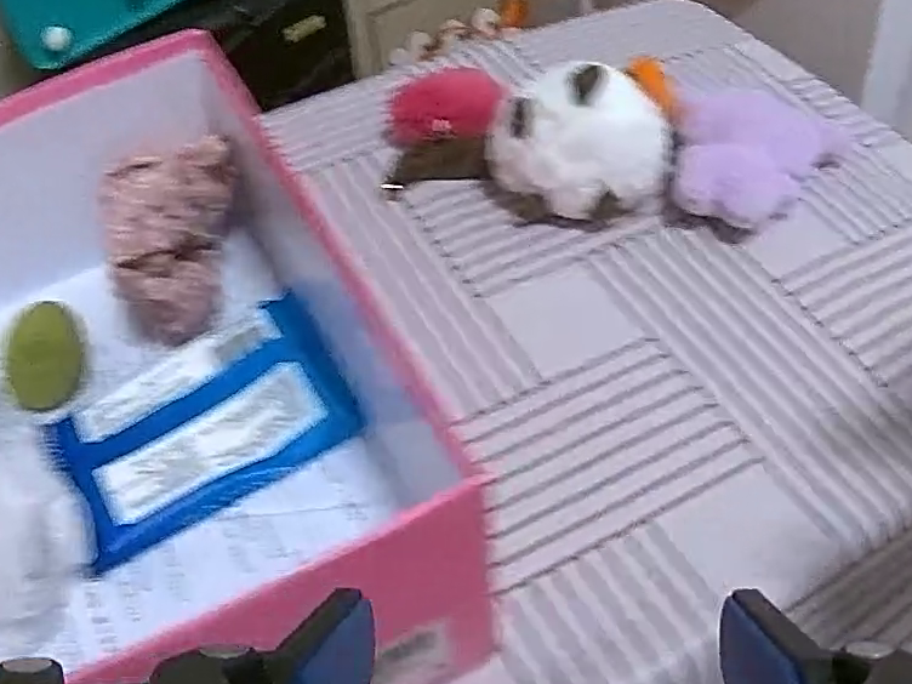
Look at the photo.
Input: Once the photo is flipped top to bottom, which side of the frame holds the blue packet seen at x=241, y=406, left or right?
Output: Left.
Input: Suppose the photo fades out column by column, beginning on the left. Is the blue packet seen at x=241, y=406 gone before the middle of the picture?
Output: Yes.
